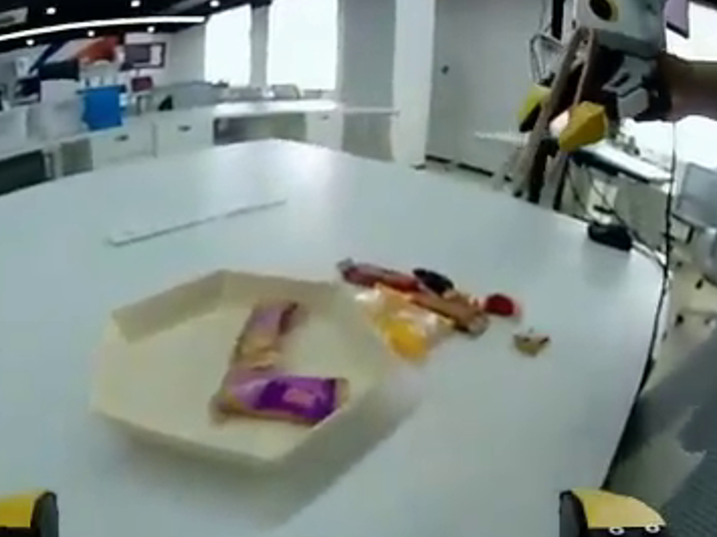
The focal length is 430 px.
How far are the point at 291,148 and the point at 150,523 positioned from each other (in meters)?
1.152

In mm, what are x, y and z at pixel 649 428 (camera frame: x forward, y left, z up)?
(267, -239, -118)

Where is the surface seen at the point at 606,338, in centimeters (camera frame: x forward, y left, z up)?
(39.3, -26.5, -6.5)

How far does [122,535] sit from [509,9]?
17.692 feet

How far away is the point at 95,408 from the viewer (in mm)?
202

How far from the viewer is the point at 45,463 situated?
0.191 metres

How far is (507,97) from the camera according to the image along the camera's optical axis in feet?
14.560

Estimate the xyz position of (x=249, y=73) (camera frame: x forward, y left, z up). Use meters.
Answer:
(5.922, 1.568, 3.020)

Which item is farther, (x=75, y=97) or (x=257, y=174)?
(x=75, y=97)

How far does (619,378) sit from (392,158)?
4.289m

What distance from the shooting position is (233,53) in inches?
234.21

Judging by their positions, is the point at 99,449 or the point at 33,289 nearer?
the point at 99,449

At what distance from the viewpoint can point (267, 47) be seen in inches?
228.78

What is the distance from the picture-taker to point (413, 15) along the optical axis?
397.2cm

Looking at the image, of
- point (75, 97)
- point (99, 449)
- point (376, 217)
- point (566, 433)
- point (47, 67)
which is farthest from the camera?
point (47, 67)

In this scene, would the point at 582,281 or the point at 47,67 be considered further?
the point at 47,67

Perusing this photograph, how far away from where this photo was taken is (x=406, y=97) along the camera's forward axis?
4.302 meters

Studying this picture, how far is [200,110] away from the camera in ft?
9.926

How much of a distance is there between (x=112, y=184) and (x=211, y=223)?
0.404 m

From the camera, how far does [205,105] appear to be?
3645 mm

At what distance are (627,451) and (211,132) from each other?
8.973 ft

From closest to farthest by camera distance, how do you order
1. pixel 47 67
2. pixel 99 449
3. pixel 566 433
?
pixel 99 449
pixel 566 433
pixel 47 67

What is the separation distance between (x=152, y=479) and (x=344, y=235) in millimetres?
424
